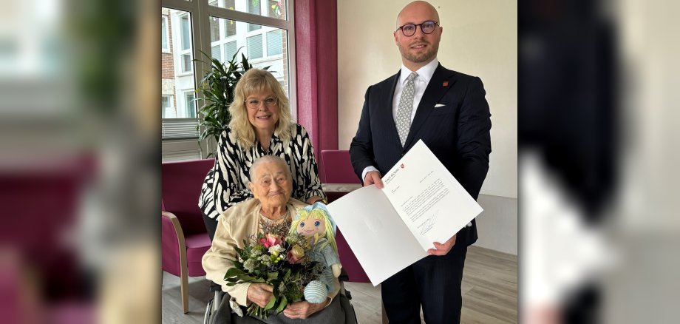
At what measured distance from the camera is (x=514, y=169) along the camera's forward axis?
391 cm

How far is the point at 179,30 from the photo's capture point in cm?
488

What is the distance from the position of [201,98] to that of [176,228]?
2258 mm

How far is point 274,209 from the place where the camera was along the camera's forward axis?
6.89ft

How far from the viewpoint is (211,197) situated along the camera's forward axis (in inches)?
91.1

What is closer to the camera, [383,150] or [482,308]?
[383,150]

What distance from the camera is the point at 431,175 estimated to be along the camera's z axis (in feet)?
4.69

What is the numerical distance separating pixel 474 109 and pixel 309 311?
3.73ft

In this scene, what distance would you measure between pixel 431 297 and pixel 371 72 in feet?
12.8

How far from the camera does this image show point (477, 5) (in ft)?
13.9

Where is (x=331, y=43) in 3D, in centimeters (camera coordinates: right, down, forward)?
(-12, -168, 580)

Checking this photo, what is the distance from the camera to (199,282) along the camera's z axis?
356cm

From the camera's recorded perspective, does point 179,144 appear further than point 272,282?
Yes

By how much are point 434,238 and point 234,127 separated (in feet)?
4.23

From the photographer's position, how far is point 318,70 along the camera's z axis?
5.75m

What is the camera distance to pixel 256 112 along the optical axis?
7.36 feet

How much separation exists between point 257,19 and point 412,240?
471cm

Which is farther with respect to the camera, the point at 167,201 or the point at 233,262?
the point at 167,201

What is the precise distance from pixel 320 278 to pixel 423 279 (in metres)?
0.50

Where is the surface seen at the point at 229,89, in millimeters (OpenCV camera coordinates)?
(-1229, -809, 4562)

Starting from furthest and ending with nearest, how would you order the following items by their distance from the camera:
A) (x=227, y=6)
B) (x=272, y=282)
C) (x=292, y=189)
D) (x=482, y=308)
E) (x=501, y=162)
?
(x=227, y=6)
(x=501, y=162)
(x=482, y=308)
(x=292, y=189)
(x=272, y=282)

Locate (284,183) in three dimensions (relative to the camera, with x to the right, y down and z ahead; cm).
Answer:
(-28, 11, 209)

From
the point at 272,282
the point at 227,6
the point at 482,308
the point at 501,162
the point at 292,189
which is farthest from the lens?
the point at 227,6
